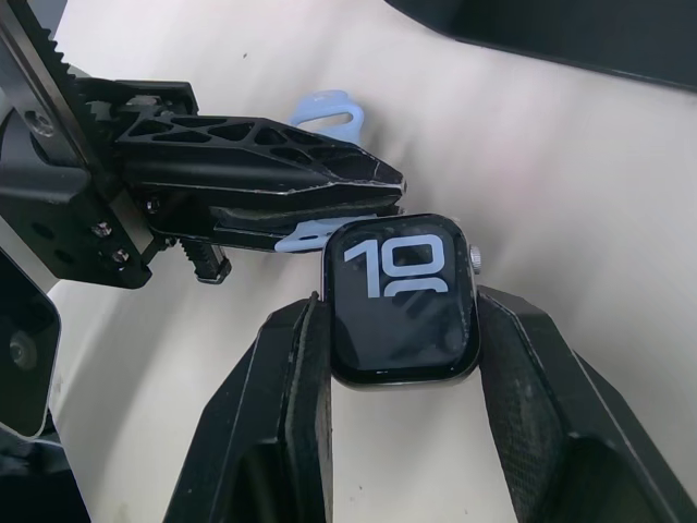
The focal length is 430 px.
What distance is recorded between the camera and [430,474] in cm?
10.7

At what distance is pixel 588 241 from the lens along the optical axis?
0.370ft

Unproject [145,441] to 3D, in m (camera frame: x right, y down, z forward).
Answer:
(-0.102, 0.092, 0.213)

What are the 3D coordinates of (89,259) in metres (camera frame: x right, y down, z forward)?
(-0.075, 0.000, 0.123)

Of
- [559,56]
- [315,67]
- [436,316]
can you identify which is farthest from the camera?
[315,67]

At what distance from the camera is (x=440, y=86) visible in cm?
15.4

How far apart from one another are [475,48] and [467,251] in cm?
9.0

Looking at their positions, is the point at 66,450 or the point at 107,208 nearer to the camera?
the point at 107,208

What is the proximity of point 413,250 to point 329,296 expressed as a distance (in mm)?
22

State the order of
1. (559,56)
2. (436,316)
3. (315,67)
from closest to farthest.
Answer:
(436,316)
(559,56)
(315,67)

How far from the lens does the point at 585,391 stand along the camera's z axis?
0.201 feet

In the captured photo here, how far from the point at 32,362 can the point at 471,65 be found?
0.163 meters

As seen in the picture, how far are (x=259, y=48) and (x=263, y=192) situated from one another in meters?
0.163

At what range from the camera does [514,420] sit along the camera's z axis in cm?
7.1

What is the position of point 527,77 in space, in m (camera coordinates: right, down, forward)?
(0.057, -0.057, 0.133)

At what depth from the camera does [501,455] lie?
0.263ft

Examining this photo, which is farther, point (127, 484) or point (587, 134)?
point (127, 484)

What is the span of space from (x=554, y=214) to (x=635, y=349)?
0.133 ft

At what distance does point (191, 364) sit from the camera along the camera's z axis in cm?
20.3

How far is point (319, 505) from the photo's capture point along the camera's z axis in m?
0.062

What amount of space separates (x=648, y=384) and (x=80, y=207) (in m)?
0.145

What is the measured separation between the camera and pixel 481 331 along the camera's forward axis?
0.298 ft

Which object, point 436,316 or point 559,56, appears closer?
point 436,316
